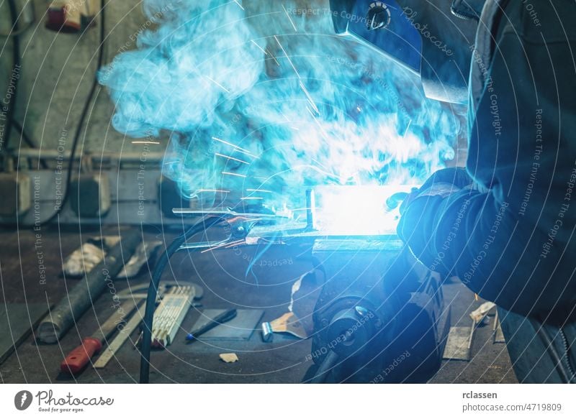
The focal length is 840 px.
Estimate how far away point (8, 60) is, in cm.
335.2
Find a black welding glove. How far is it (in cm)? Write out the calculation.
Location: (422, 212)
Edges: (415, 254), (446, 169)
Span in pixels = sqrt((446 - 415)^2 + (254 - 169)^2) = 90 px
True span: about 19.7 cm
Distance = focal length * true span / span in pixels = 840 * 19.7 / 90 = 183.9 cm
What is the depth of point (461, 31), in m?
1.896
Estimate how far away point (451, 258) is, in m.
1.769
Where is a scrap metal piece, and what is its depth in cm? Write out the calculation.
Location: (87, 290)
Edges: (41, 341), (139, 231)
Span in pixels = sqrt((139 - 41)^2 + (341 - 231)^2) = 147 px
True span: about 47.4 cm
Distance = focal length * true span / span in pixels = 840 * 47.4 / 147 = 270.9 cm
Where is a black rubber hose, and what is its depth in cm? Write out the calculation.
Location: (154, 290)
Edges: (140, 381), (203, 218)
Span in pixels = sqrt((203 - 140)^2 + (381 - 218)^2) = 175 px
True span: about 39.7 cm
Distance = focal length * true span / span in pixels = 840 * 39.7 / 175 = 190.6 cm
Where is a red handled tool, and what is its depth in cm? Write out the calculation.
Location: (96, 340)
Edges: (64, 372), (133, 300)
Span in pixels = sqrt((133 - 64)^2 + (372 - 300)^2) = 100 px
True span: about 28.2 cm
Distance = focal length * true span / span in pixels = 840 * 28.2 / 100 = 236.9 cm
